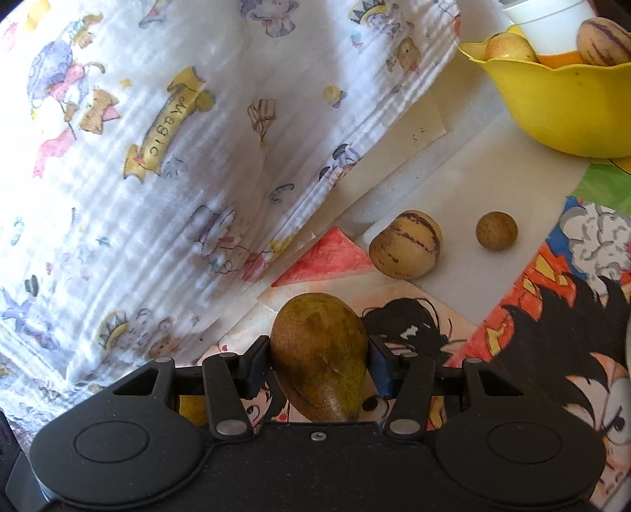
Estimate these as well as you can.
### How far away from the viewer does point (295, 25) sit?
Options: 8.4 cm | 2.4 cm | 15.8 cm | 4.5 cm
15.8 cm

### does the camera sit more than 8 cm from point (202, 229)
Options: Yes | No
Yes

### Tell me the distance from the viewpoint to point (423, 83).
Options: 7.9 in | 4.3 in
7.9 in

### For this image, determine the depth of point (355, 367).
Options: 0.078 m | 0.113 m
0.113 m

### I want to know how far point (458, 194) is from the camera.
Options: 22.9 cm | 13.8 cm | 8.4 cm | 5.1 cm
22.9 cm

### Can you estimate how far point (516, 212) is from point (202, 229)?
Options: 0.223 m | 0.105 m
0.223 m

